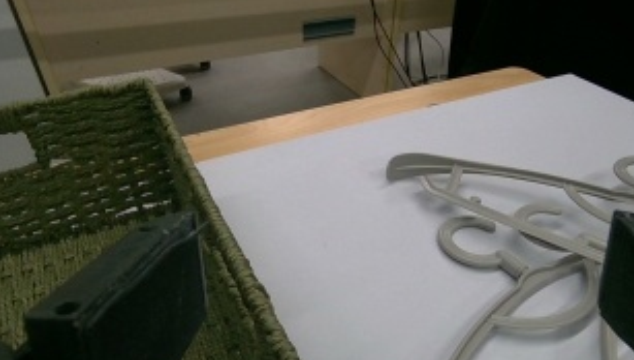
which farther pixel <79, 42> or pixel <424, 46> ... Pixel <424, 46>
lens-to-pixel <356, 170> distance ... 0.46 meters
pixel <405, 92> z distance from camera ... 0.66 meters
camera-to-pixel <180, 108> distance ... 1.90 meters
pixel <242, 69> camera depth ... 2.25 meters
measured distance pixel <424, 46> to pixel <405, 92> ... 1.44 meters
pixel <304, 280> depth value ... 0.34 meters
